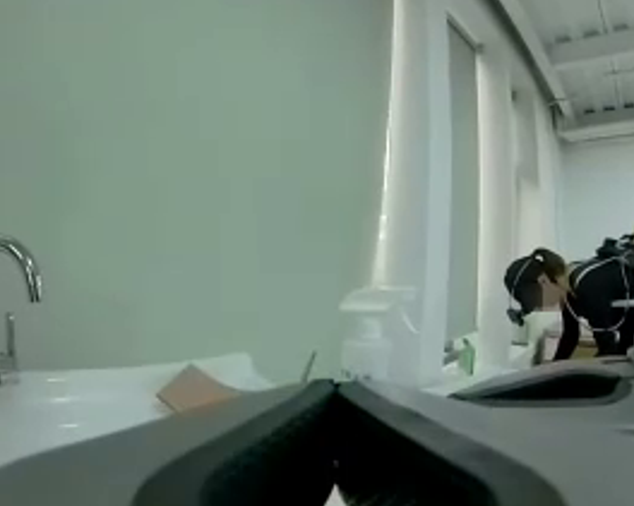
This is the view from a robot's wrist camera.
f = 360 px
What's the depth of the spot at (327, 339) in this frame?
~132.1 cm

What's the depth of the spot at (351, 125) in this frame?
~137.8 cm

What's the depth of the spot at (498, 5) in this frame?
~217.1 cm

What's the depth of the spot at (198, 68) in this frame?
~88.5 cm

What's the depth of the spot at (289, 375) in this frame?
~119.0 cm

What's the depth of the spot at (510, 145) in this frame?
~236.2 cm

